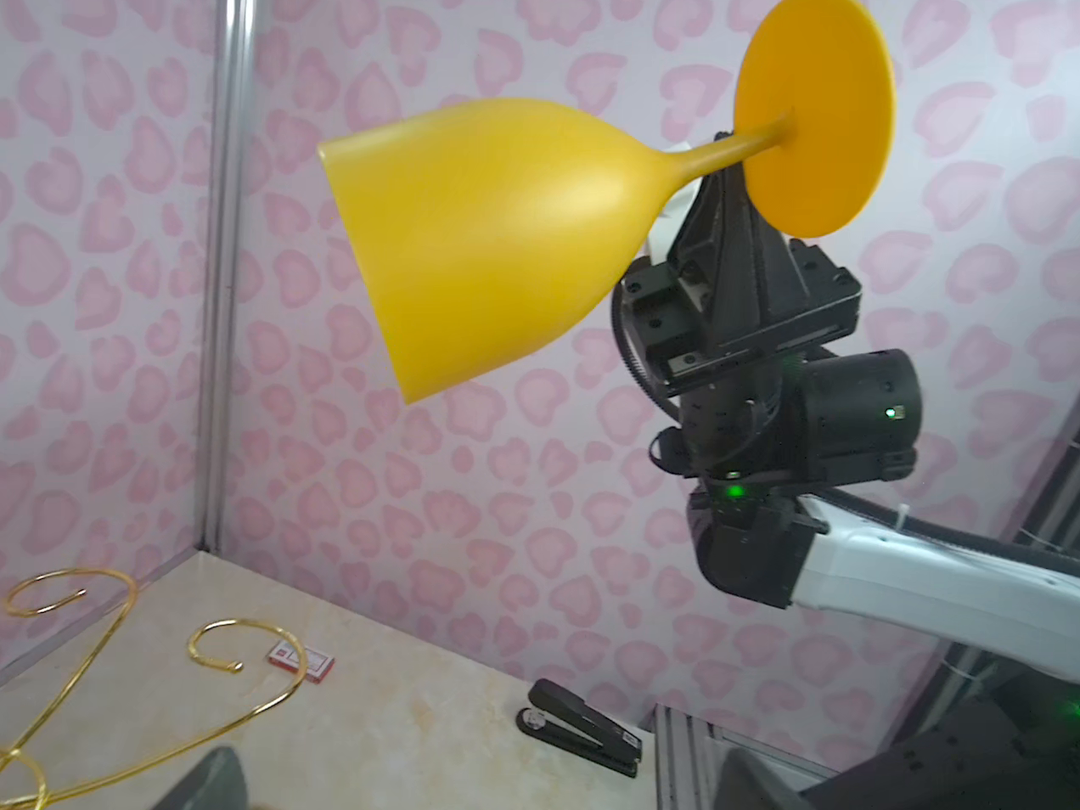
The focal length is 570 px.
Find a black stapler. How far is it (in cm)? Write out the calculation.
Location: (582, 733)
Endpoints: (529, 704), (642, 751)
Span in pixels = sqrt((642 - 529)^2 + (751 - 704)^2) = 122 px
True span: about 14.1 cm
Depth = focal length * true span / span in pixels = 570 * 14.1 / 122 = 65.9 cm
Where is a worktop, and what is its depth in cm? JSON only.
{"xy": [430, 784], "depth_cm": 61.0}
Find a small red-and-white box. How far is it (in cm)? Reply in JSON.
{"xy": [317, 663], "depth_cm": 71.4}
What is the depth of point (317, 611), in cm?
80.8
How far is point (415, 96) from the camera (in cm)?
67.5
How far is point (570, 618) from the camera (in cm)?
81.0
